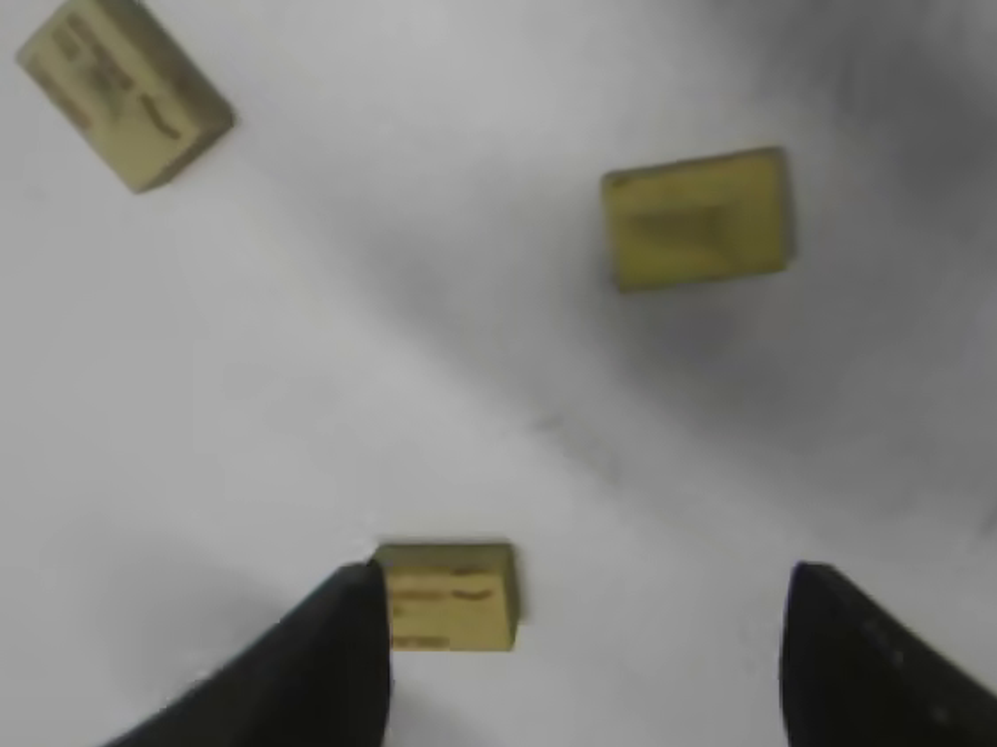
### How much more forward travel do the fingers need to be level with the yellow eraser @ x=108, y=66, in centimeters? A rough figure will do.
about 7 cm

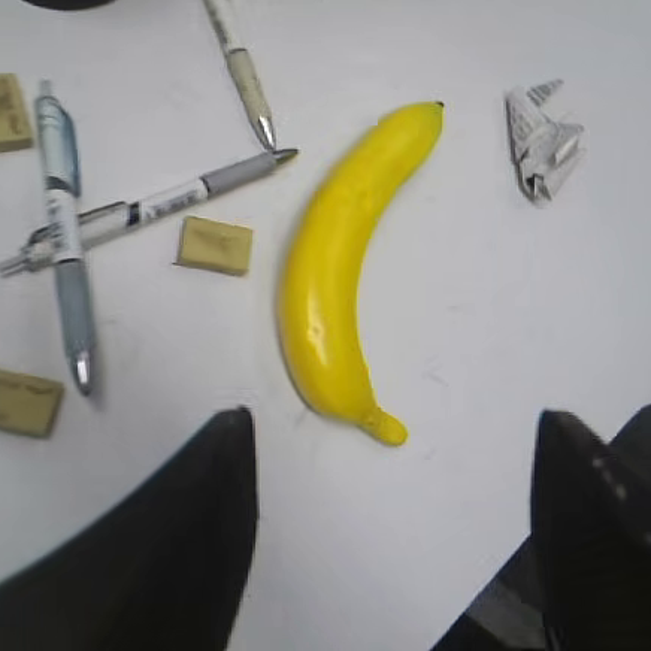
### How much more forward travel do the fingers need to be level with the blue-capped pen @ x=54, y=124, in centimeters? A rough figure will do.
about 22 cm

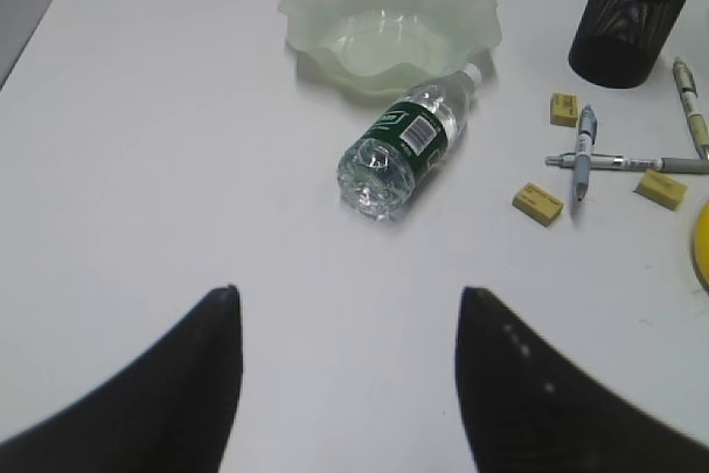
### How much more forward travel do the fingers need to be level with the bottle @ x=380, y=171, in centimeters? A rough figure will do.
about 29 cm

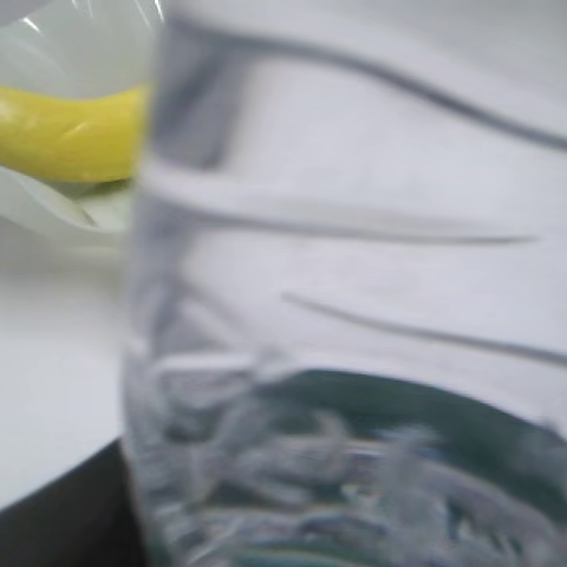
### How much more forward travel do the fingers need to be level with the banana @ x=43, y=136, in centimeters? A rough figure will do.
about 14 cm

